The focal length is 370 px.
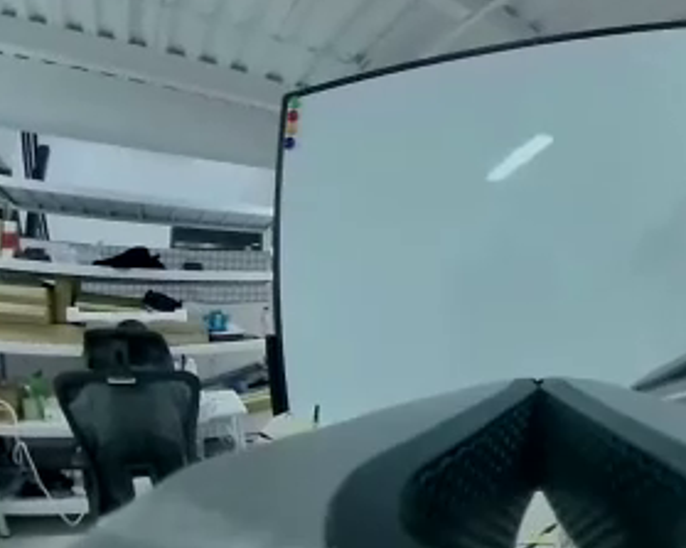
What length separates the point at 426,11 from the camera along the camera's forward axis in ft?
6.07

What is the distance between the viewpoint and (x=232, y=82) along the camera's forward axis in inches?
106.11

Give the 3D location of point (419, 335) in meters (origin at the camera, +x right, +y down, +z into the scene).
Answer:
(0.135, 0.117, 0.705)

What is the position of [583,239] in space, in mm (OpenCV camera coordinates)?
(399, -46, 542)

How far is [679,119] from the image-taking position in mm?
433

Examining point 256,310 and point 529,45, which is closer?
point 529,45

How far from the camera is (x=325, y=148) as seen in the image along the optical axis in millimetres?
836

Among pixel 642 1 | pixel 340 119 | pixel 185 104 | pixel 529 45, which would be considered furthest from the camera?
pixel 185 104

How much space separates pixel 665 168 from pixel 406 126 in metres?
0.52

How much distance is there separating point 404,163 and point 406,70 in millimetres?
220

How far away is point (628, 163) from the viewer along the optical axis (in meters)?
0.49

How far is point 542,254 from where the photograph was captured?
58.3 cm

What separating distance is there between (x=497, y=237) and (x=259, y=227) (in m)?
2.67

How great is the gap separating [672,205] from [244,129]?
10.790ft

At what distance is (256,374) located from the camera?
270.3 centimetres

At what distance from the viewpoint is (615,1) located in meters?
1.40

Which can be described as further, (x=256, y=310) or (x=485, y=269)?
(x=256, y=310)

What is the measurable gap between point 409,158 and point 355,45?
6.592 feet

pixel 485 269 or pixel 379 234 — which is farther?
pixel 379 234

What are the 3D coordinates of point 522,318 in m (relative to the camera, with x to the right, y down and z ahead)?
(0.297, 0.088, 0.601)

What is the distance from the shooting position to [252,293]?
10.620 ft

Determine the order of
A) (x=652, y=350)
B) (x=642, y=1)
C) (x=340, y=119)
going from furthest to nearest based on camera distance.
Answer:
(x=642, y=1), (x=340, y=119), (x=652, y=350)

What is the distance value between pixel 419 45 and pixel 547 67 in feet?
6.43
